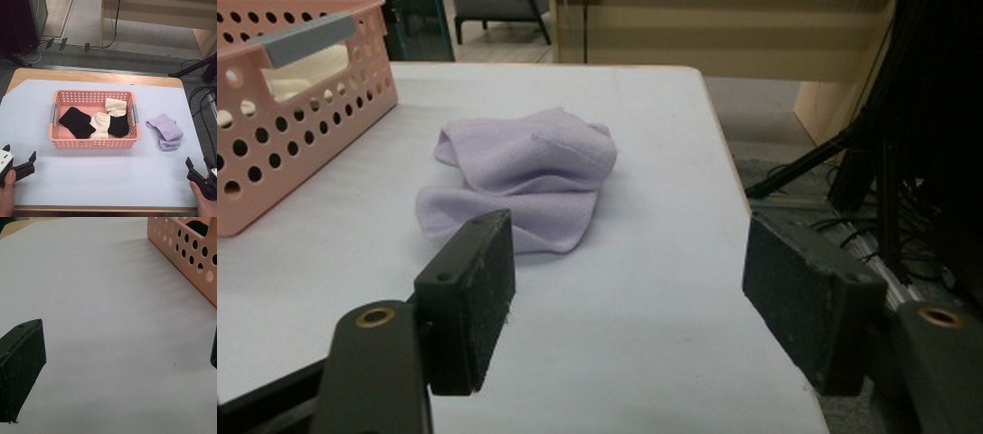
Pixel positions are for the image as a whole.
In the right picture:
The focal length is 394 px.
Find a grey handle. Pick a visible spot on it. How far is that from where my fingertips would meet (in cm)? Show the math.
Where the fingertips would meet: at (630, 239), depth ≈ 11.2 cm
Grey handle: at (311, 37), depth ≈ 22.6 cm
Ahead = object depth - fingertip depth = 22.6 - 11.2 = 11.4 cm
Right of the fingertips ≈ -17.5 cm
Down from the fingertips ≈ -11.1 cm
Straight-line distance = sqrt(ahead^2 + right^2 + down^2) = sqrt(11.4^2 + (-17.5)^2 + (-11.1)^2) = 23.7 cm
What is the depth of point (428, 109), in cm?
34.6
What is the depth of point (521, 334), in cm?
15.4
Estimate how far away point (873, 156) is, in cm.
116.7
